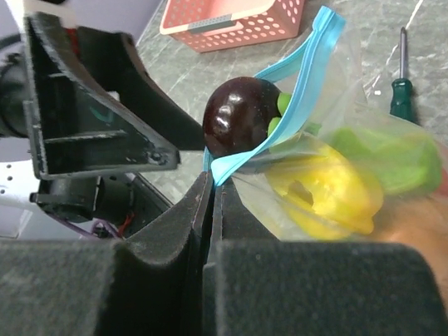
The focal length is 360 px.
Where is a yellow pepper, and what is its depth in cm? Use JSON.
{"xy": [327, 190], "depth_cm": 20.9}
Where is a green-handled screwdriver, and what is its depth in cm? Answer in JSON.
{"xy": [402, 88], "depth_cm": 37.4}
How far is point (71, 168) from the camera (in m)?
0.23
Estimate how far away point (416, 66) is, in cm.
39.1
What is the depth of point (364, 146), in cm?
22.4
